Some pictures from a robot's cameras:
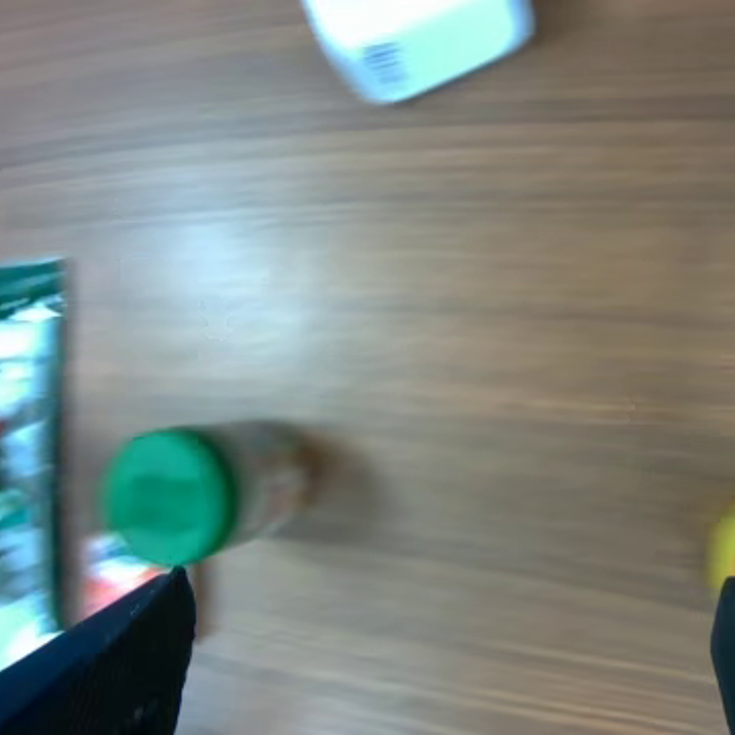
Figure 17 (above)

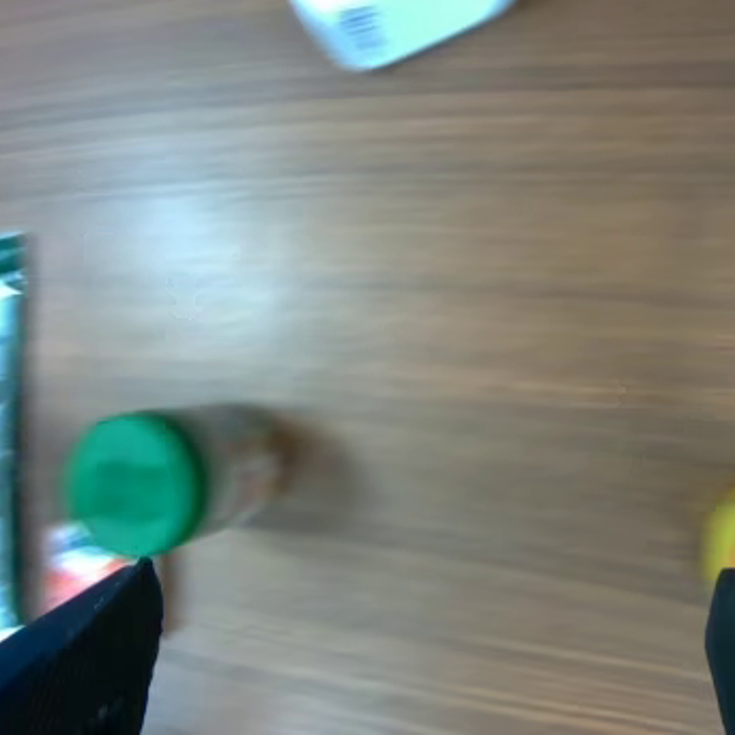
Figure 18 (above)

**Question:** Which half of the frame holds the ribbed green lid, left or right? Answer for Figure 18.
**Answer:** left

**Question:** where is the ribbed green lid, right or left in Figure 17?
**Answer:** left

